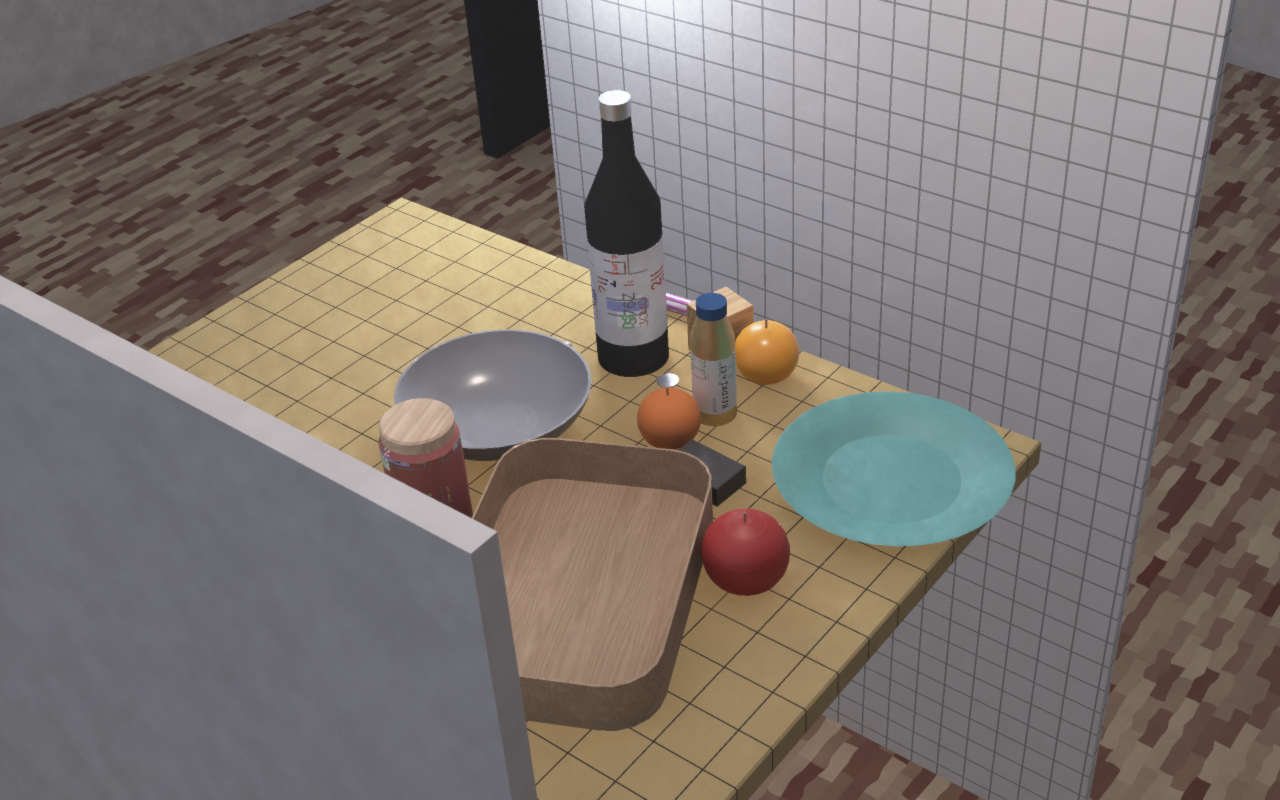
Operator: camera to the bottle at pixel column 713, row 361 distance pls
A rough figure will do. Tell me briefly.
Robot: Estimated at 1.5 m.
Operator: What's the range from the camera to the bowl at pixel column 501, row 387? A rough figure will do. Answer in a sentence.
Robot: The depth is 1.6 m.
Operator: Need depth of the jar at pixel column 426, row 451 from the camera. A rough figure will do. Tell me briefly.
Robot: Somewhere near 1.4 m.
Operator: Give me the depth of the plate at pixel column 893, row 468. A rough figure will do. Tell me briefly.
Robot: About 1.5 m.
